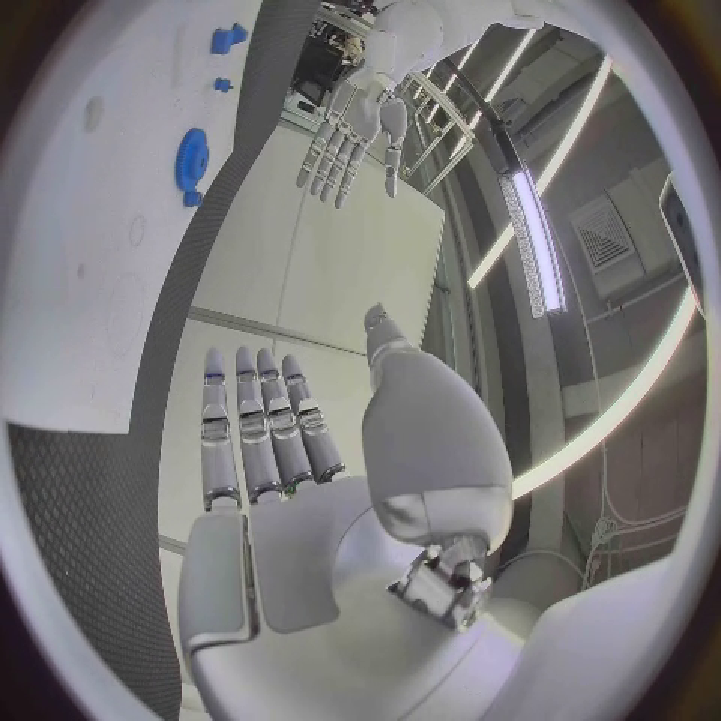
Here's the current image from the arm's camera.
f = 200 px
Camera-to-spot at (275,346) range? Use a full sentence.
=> The spot at (275,346) appears at a camera distance of 875 mm.
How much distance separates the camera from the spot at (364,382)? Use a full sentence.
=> In camera coordinates, the spot at (364,382) has a depth of 1025 mm.
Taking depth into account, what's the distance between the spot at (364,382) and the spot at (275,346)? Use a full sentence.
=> The estimated distance from the spot at (275,346) to the spot at (364,382) is 454 mm.
